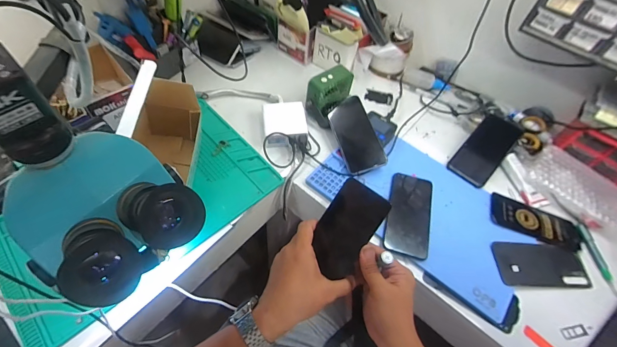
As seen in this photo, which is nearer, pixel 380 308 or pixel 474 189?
pixel 380 308

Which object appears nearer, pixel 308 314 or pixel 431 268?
pixel 308 314

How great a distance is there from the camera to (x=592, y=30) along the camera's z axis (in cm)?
50.0

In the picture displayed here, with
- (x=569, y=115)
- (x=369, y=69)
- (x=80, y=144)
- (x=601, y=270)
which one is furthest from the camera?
(x=369, y=69)

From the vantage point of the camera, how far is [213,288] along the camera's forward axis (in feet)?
4.016

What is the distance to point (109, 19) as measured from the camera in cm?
60.7

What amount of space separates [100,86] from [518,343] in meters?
0.890

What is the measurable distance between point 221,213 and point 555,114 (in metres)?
0.701

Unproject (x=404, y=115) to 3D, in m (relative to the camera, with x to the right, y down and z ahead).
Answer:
(0.213, -0.131, 0.730)

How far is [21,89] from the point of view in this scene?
207mm

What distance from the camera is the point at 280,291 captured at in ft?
1.328

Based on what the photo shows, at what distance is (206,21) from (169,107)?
0.379m

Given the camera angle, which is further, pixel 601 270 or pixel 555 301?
pixel 601 270

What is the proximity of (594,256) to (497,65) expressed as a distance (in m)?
0.413

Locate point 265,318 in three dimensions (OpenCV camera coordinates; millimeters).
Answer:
(-55, 180, 392)

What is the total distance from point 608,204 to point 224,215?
0.701 m

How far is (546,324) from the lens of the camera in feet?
1.679

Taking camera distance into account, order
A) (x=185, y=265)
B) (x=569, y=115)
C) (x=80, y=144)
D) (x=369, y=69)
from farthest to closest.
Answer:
(x=369, y=69), (x=569, y=115), (x=185, y=265), (x=80, y=144)

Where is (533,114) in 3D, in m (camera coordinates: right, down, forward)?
(0.491, -0.130, 0.725)

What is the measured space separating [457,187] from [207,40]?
69.4cm

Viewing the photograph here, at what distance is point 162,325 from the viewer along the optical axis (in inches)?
38.86

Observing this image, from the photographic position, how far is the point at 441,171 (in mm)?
643

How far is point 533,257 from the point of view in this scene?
0.558 meters
